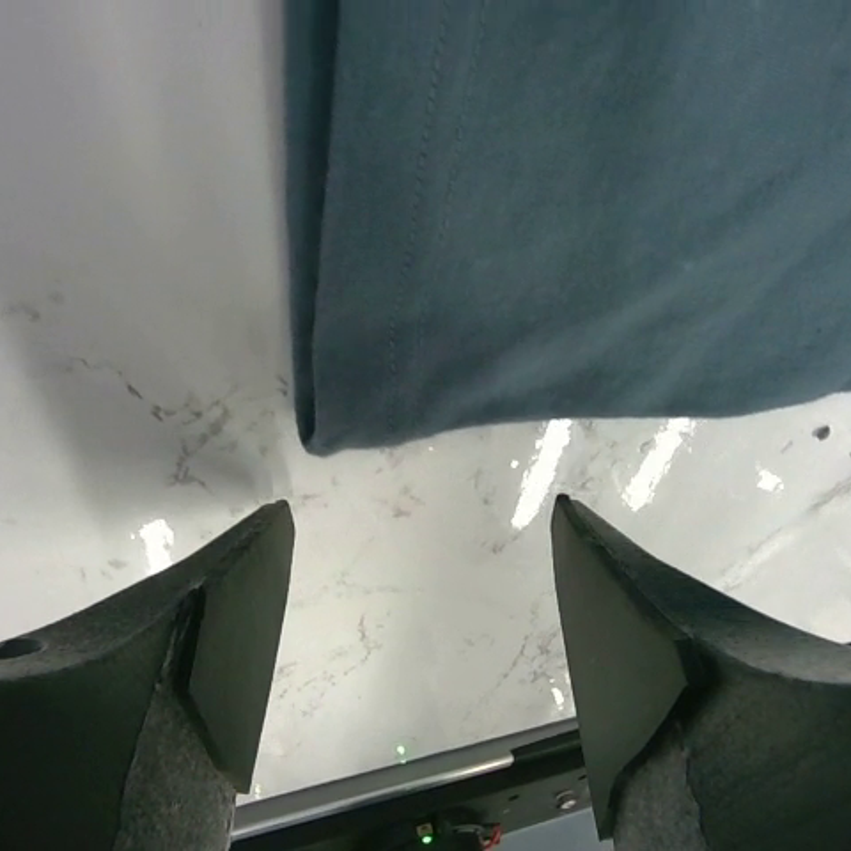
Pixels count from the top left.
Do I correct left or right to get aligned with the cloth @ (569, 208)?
Going by the photo, right.
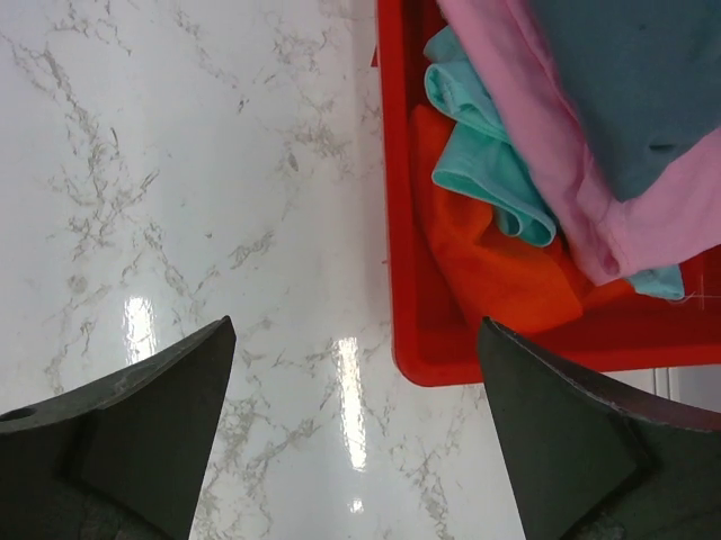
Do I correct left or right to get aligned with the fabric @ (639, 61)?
Going by the photo, right.
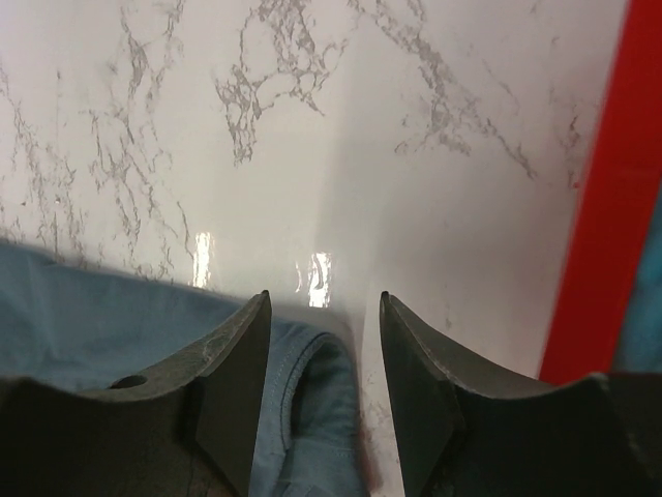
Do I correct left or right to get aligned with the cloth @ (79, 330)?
Going by the photo, left.
